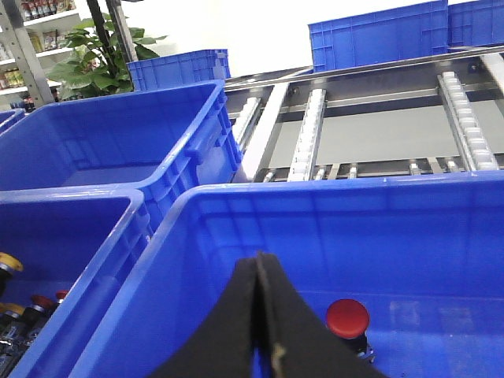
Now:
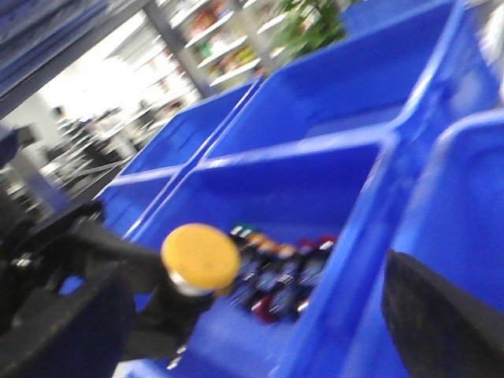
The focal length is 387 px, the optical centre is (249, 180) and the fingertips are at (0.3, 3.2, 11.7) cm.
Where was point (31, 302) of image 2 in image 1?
out of view
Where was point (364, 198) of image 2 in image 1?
[102, 251]
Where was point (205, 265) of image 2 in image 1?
out of view
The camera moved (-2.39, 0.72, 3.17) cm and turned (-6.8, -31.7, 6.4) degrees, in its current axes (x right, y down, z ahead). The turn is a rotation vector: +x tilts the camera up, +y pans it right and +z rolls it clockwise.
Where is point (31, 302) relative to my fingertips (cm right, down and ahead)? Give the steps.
Match in image 1: out of view, so can't triangulate
Estimated depth: about 19.1 cm
Right of the camera = (x - centre x) * depth / focal length = (31 - 249) * 19.1 / 387 = -10.8 cm
Down from the camera = (y - centre y) * depth / focal length = (302 - 180) * 19.1 / 387 = 6.0 cm
From the fingertips = (right, down, depth) - fingertips = (-10.8, 6.0, 19.1) - (0.3, 3.2, 11.7) = (-11.1, 2.8, 7.4) cm
Between the fingers? no
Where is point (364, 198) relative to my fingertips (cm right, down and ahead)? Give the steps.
Match in image 1: (102, 251)
Lens distortion: small
With the camera's turn undone = (102, 251) rotated by (6.8, 31.7, -6.4) degrees = (330, 204)
Shift in x = 330 - 364 = -34 px
Pixels from centre = 330 - 249 = 81 px
Depth = (focal length * move right - pixels from centre * move ahead) / shift = (387 * (-2.39) - 81 * 3.17) / (-34) = (-924.93 - 256.77) / (-34) = -1181.7 / (-34) = 34.8 cm
Right of the camera = (x - centre x) * depth / focal length = (364 - 249) * 34.8 / 387 = 10.3 cm
Down from the camera = (y - centre y) * depth / focal length = (198 - 180) * 34.8 / 387 = 1.6 cm
From the fingertips = (right, down, depth) - fingertips = (10.3, 1.6, 34.8) - (0.3, 3.2, 11.7) = (10.0, -1.6, 23.1) cm
Between the fingers? no
